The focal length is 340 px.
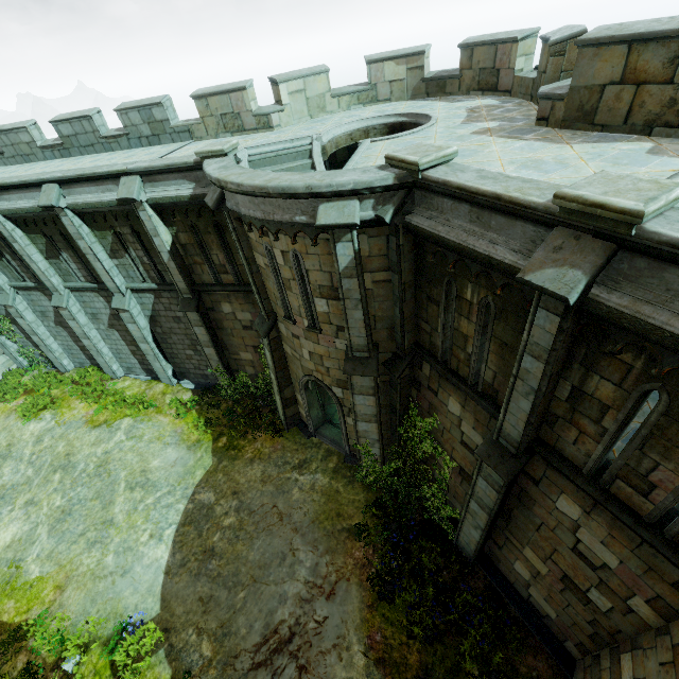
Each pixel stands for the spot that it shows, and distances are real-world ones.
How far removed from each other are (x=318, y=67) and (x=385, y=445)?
558 inches

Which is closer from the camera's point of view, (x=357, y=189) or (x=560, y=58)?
(x=357, y=189)

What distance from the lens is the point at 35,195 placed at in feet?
41.4

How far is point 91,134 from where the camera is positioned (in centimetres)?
1434

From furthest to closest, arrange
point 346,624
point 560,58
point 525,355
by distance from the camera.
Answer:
point 346,624, point 560,58, point 525,355

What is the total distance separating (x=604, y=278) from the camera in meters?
4.24

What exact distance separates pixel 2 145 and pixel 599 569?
26446 mm

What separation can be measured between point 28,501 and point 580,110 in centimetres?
2186

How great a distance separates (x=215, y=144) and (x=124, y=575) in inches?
552

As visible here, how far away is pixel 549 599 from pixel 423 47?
17.3 m

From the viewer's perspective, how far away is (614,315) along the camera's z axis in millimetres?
4145

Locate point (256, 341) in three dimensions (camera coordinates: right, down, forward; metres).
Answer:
(-3.65, 0.07, 14.88)

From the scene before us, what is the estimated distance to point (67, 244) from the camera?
14094 mm

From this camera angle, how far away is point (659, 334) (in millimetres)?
3816

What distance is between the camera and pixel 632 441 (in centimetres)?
501

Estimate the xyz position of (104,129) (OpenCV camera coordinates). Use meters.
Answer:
(-9.98, -8.90, 14.41)

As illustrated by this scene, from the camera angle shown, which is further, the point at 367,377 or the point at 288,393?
the point at 288,393

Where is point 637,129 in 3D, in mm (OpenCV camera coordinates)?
(5407, -3807, 6168)

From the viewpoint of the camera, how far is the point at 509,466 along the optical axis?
22.9 ft

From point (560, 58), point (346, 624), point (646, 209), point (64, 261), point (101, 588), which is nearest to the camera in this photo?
point (646, 209)

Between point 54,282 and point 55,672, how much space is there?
14.2m

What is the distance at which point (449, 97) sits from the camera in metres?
12.2

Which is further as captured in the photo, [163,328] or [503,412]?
[163,328]
